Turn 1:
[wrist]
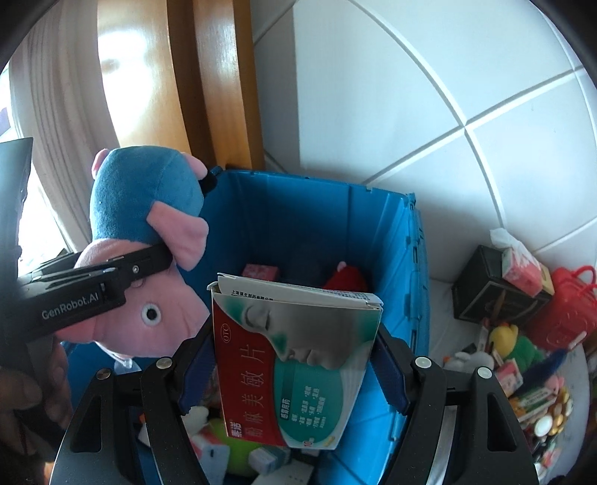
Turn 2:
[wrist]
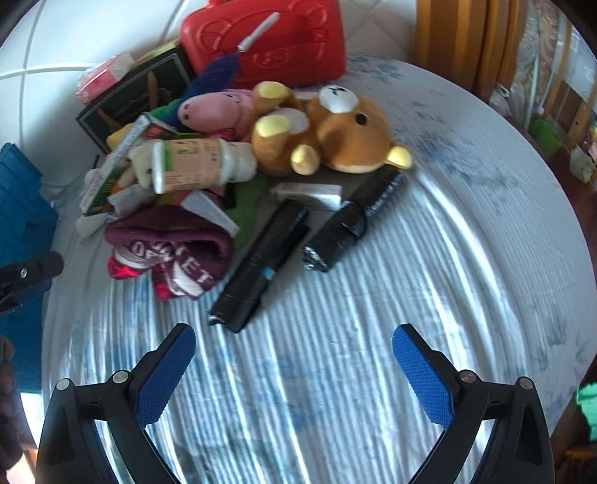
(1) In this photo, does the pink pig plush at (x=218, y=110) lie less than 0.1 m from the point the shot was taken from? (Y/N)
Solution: N
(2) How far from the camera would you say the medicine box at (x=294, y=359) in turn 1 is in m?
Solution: 0.094 m
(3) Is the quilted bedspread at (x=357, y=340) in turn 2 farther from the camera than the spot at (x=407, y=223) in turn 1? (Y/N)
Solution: N
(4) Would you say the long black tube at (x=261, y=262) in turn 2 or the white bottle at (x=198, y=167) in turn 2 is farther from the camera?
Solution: the long black tube
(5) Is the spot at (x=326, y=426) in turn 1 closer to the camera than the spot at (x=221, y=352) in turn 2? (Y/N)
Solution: Y
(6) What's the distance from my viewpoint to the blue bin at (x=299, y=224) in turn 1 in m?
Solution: 0.480 m
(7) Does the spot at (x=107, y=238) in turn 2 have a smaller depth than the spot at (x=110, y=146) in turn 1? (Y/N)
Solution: Y
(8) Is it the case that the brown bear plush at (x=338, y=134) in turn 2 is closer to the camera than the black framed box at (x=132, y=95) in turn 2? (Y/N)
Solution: Y
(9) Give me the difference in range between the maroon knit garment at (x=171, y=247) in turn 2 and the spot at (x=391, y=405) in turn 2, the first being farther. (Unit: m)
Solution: 0.041 m
